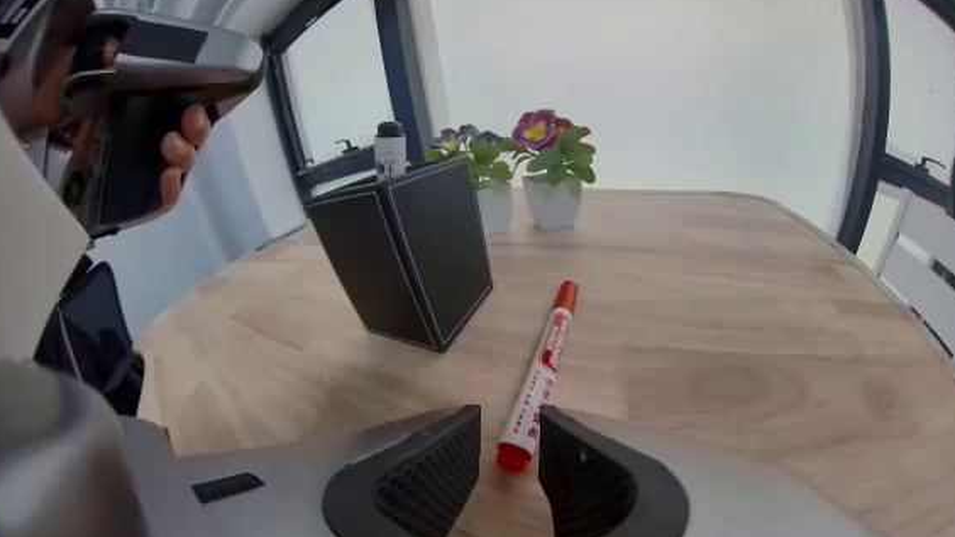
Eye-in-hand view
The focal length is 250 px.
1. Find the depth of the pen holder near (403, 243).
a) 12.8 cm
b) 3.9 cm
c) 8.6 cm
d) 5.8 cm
a
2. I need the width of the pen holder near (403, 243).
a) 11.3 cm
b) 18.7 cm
a
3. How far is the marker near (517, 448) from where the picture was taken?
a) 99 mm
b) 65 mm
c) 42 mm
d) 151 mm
a
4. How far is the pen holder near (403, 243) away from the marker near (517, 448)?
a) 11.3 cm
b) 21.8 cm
a
